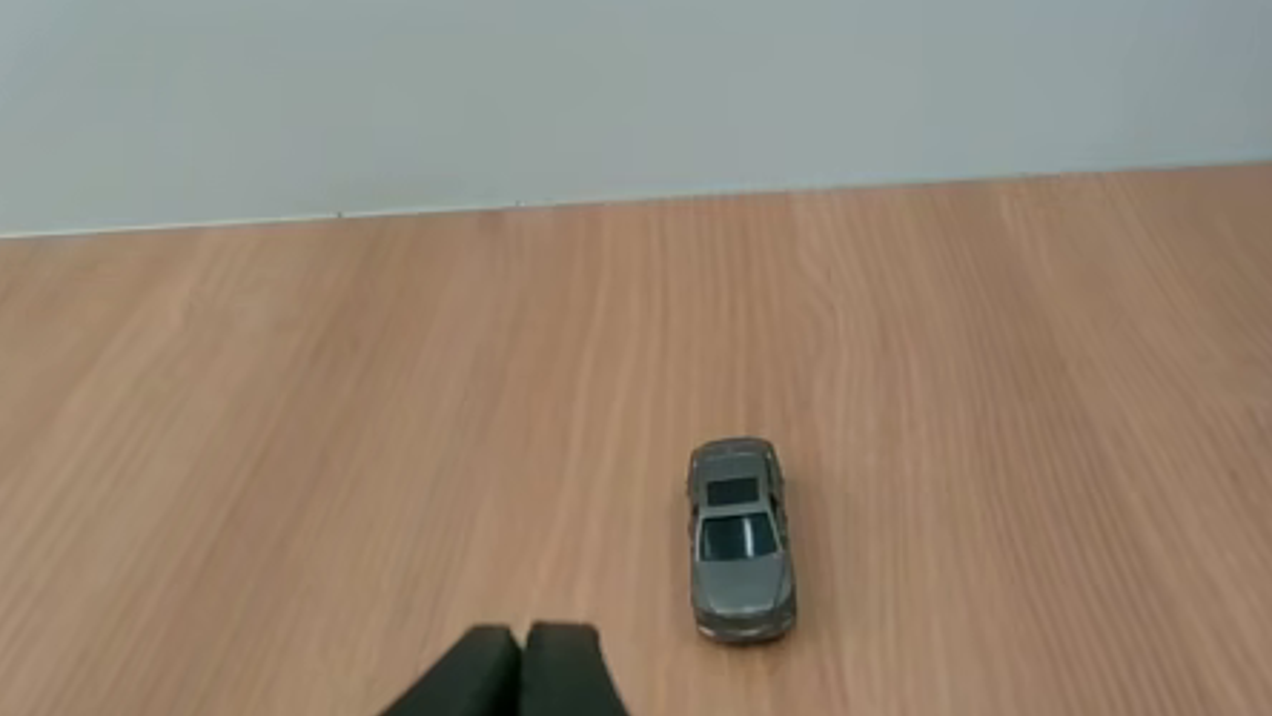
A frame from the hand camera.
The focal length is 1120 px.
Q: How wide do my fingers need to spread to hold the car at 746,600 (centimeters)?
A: 2.6
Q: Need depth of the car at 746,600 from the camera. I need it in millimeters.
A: 274
